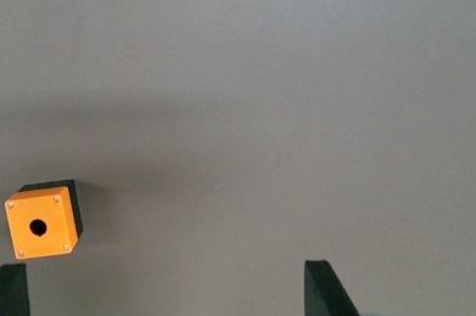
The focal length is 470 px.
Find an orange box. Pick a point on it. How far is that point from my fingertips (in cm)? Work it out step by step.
Where the fingertips would meet: pixel (166, 270), depth ~ 16.4 cm
Orange box: pixel (44, 218), depth ~ 58.3 cm
Ahead = object depth - fingertip depth = 58.3 - 16.4 = 41.9 cm
Right of the fingertips ~ -18.0 cm
Down from the fingertips ~ 8.8 cm
Straight-line distance = sqrt(ahead**2 + right**2 + down**2) = sqrt(41.9**2 + (-18.0)**2 + 8.8**2) = 46.4 cm
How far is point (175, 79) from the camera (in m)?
0.62
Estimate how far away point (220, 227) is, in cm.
65.0
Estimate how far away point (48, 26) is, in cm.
61.2
